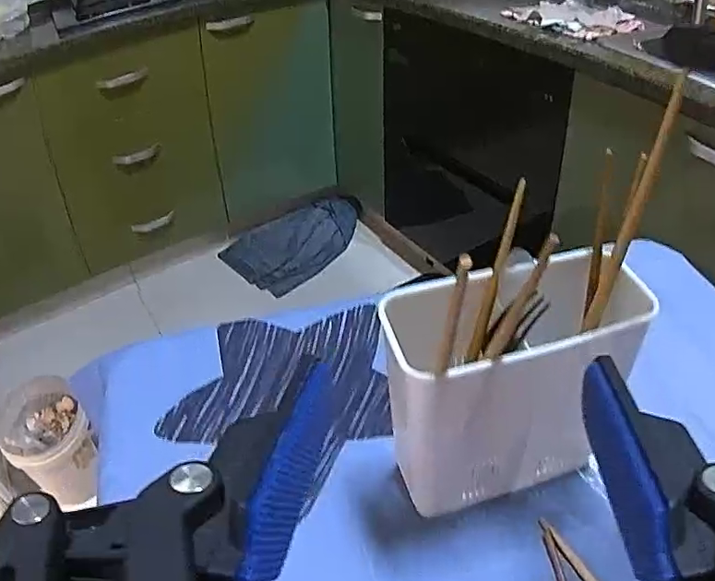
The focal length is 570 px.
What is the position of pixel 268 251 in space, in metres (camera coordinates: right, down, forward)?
(-0.286, -0.122, 1.810)

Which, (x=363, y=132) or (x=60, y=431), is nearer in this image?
(x=60, y=431)

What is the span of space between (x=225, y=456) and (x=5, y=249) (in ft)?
5.346

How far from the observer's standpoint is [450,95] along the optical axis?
4.039 ft

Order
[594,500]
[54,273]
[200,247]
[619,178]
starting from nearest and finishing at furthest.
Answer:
[594,500] → [619,178] → [54,273] → [200,247]

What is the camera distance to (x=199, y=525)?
0.270 ft

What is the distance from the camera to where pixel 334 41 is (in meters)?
1.569

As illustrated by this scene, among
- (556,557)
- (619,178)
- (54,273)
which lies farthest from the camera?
(54,273)

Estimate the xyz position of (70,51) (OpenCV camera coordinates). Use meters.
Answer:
(-0.743, -0.561, 1.200)

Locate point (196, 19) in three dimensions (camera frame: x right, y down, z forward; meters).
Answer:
(-0.451, -0.691, 1.336)

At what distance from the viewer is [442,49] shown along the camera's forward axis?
1187 mm

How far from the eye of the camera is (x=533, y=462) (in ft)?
1.129

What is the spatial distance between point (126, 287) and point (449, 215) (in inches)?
40.51

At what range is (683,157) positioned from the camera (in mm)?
786

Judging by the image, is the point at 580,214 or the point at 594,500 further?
the point at 580,214

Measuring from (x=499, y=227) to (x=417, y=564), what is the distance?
1.055 metres

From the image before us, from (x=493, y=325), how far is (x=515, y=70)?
0.873 metres

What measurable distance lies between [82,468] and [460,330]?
42.88 inches

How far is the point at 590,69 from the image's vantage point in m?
0.864

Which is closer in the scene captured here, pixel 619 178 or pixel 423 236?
pixel 619 178

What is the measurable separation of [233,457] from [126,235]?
5.449ft

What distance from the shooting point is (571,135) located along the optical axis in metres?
0.979

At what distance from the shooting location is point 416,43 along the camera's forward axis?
4.118 ft
